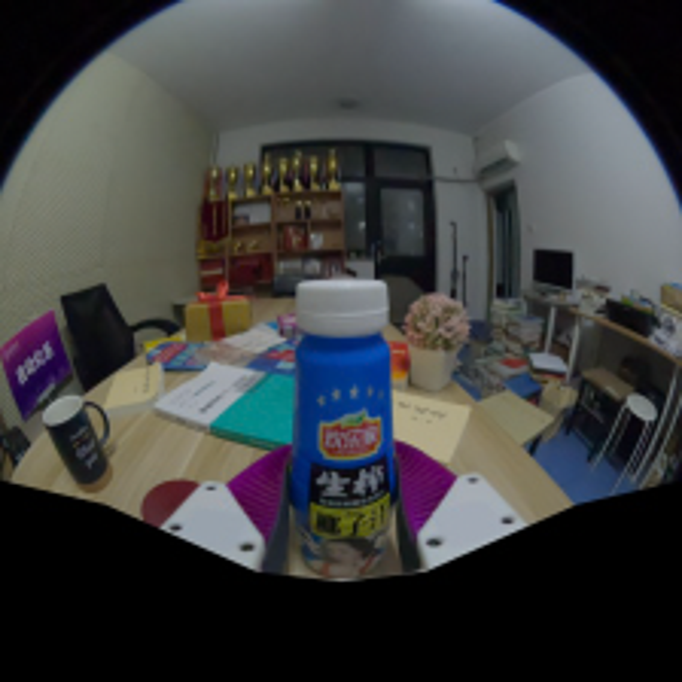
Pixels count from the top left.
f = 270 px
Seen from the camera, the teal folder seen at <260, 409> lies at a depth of 37.6 centimeters.
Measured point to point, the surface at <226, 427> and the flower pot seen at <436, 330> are 35.0 centimeters apart.
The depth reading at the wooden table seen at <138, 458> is 24.5 centimeters.
